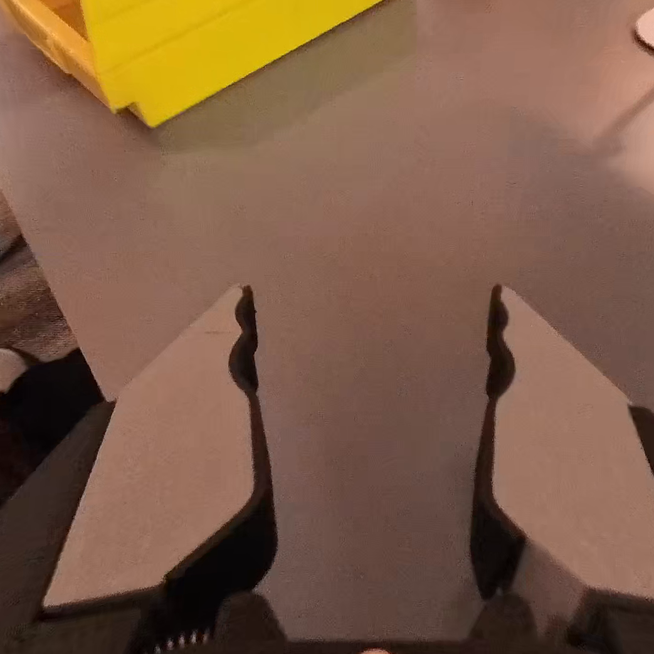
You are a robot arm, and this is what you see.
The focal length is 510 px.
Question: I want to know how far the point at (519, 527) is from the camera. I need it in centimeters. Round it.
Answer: Its depth is about 7 centimeters.

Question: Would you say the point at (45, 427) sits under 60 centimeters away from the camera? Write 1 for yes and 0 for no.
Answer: 1

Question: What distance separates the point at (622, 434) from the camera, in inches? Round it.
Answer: Estimated at 3 inches.

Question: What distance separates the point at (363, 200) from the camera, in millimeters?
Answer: Its depth is about 315 millimeters.

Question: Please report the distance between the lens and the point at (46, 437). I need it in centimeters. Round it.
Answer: 42 centimeters.

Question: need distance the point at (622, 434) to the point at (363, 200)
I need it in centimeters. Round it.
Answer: Just about 26 centimeters.

